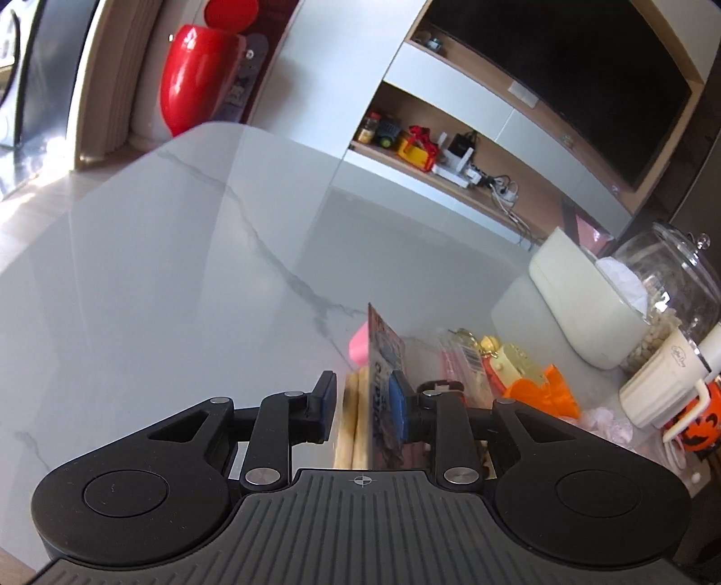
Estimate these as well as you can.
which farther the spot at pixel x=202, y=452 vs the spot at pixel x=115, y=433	The spot at pixel x=115, y=433
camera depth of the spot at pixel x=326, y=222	33.3 cm
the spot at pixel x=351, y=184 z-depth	45.2 cm
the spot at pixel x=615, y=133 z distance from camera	130.8 cm
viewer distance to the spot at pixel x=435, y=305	30.8 cm
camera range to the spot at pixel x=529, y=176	169.8 cm
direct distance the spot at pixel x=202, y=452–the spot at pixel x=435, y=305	26.7 cm
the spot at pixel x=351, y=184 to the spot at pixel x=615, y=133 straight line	182.1 cm
